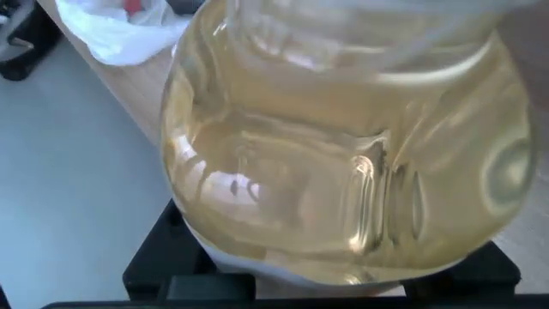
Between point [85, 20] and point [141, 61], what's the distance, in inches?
approximately 4.1 inches
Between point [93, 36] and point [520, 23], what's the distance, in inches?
approximately 22.5 inches
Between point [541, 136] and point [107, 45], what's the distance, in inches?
approximately 22.0 inches
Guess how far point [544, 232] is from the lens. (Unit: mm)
approximately 240 millimetres
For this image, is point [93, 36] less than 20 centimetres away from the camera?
no
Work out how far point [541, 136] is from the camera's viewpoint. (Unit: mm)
approximately 266 millimetres
